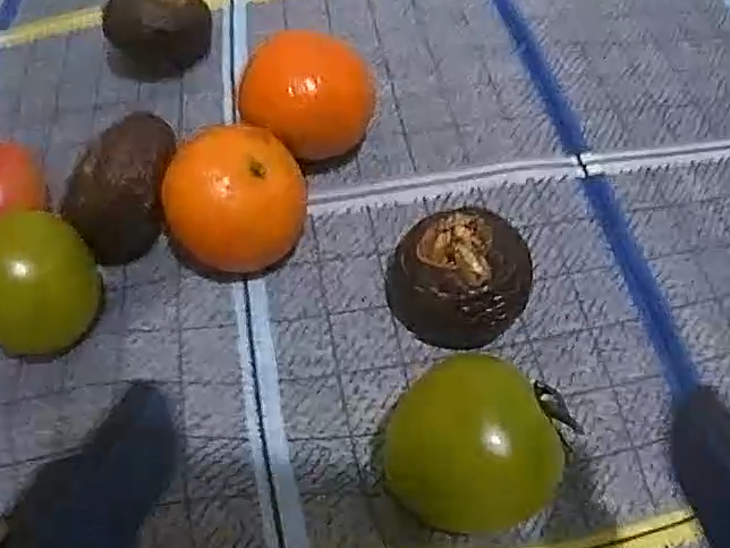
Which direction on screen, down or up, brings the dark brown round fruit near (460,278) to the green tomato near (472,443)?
down
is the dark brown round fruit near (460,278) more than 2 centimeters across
Yes.
